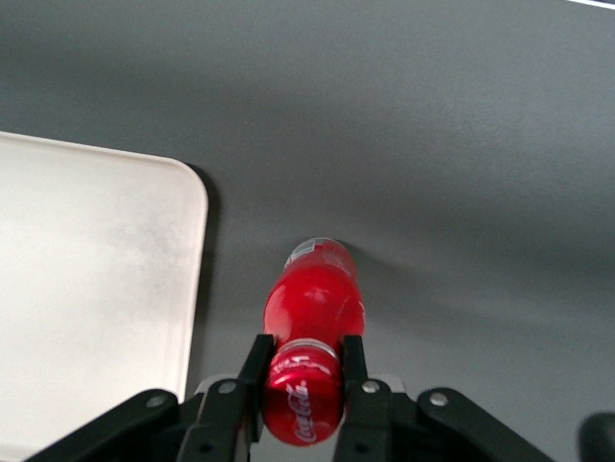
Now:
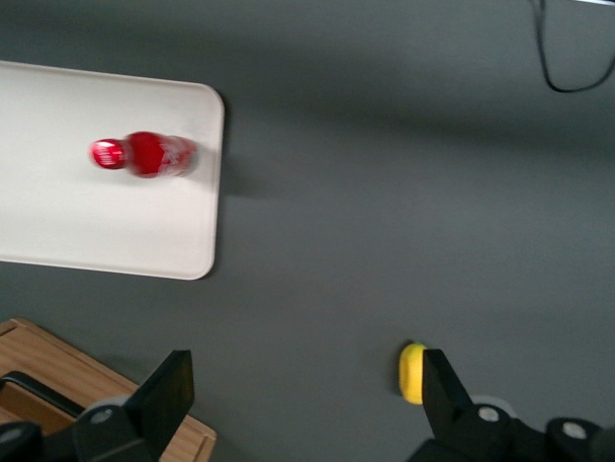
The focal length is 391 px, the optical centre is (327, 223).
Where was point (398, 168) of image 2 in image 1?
[495, 309]
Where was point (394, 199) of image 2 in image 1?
[486, 358]
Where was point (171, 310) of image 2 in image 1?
out of view
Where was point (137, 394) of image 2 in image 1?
on the gripper
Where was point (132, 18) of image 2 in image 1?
[63, 43]
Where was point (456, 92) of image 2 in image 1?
[600, 190]
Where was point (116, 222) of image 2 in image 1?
[20, 375]
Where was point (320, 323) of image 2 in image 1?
out of view
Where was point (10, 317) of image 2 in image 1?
out of view
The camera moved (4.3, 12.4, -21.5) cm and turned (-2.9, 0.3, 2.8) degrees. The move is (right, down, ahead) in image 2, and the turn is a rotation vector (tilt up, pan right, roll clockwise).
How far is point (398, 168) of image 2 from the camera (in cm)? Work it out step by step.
Match in image 1: (495, 309)
Lens distortion: small
With the camera's turn undone = (495, 309) rotated by (2.9, -0.3, -2.8) degrees = (495, 280)
Shift in y = 280 − 168 = 112 px
Pixels from centre = 280 − 223 = 57 px
Depth = (focal length × move down − pixels from centre × move ahead) ÷ shift = (391 × 12.4 − 57 × (-21.5)) ÷ 112 = (4848.4 − (-1225.5)) ÷ 112 = 6073.9 ÷ 112 = 54.2 cm
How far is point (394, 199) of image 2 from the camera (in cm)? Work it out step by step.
Match in image 1: (486, 358)
Lens distortion: small
With the camera's turn undone = (486, 358) rotated by (2.9, -0.3, -2.8) degrees = (487, 328)
Shift in y = 328 − 199 = 129 px
Pixels from centre = 328 − 223 = 105 px
Depth = (focal length × move down − pixels from centre × move ahead) ÷ shift = (391 × 12.4 − 105 × (-21.5)) ÷ 129 = (4848.4 − (-2257.5)) ÷ 129 = 7105.9 ÷ 129 = 55.1 cm
